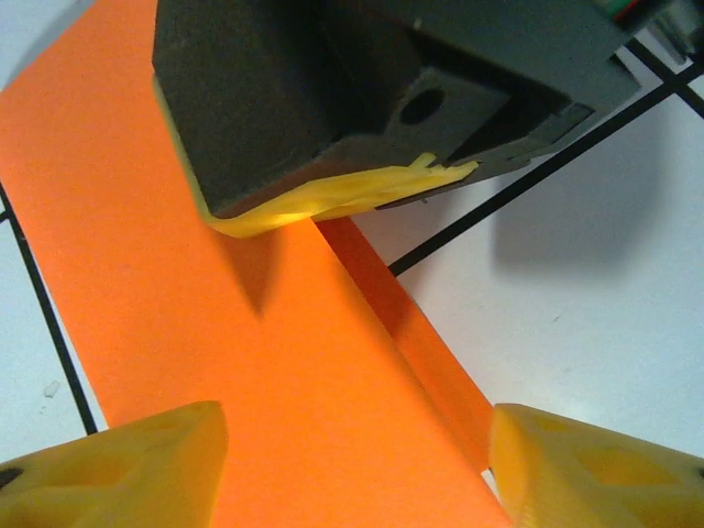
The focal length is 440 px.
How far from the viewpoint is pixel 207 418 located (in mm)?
83

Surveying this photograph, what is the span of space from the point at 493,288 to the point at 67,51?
18.3cm

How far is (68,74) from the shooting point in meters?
0.167

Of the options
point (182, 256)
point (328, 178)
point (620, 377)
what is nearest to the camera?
point (328, 178)

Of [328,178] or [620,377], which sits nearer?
[328,178]

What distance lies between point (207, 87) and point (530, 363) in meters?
0.098

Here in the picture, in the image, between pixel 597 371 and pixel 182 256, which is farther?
pixel 182 256

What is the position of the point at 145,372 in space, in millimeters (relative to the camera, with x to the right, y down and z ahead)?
(-63, 33, 133)

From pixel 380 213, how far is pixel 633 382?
0.079 meters

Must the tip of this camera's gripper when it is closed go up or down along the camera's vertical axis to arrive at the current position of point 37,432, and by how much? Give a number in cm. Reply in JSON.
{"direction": "down", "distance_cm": 1.9}

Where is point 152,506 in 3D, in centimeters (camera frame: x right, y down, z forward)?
(-2.8, 3.4, 6.2)

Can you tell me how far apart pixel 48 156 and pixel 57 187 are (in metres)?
0.014

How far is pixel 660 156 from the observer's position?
0.116m

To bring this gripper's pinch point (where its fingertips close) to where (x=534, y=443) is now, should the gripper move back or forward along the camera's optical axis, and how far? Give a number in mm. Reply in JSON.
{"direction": "back", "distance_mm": 20}

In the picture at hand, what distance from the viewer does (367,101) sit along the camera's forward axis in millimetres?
53

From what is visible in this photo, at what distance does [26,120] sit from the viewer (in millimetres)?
167

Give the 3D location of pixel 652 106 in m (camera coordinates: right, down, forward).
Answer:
(0.084, -0.045, 0.120)

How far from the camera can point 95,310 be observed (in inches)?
5.61

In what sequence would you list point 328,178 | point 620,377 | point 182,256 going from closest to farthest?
1. point 328,178
2. point 620,377
3. point 182,256

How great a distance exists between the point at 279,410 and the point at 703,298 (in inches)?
4.44

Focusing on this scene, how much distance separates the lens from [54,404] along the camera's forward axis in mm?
140

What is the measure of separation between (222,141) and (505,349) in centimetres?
8.7

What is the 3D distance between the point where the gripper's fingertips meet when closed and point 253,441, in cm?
4.2

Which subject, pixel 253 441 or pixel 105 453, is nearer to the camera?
pixel 105 453

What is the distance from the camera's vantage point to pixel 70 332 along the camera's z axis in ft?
0.469

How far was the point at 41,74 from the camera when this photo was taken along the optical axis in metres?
0.170

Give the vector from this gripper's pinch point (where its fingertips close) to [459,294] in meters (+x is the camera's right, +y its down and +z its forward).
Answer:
(0.029, -0.027, 0.026)
